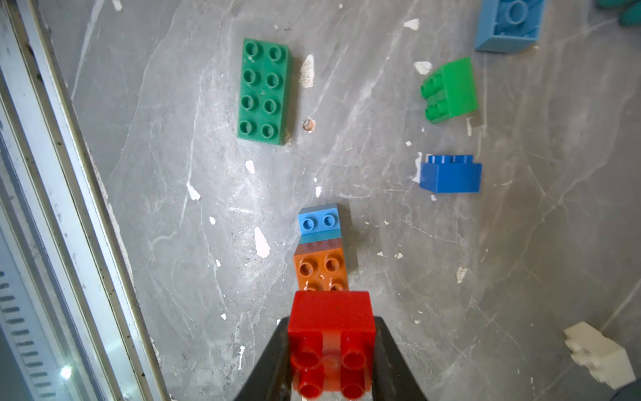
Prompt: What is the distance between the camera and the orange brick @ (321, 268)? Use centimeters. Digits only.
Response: 14.4

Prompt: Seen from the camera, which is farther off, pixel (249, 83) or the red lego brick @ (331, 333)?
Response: pixel (249, 83)

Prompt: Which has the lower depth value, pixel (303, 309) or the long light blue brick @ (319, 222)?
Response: pixel (303, 309)

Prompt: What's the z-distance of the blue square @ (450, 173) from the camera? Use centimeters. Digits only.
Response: 16.1

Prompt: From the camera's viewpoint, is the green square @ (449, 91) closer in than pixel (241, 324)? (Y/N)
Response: Y

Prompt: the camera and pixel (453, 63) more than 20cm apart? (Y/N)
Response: N

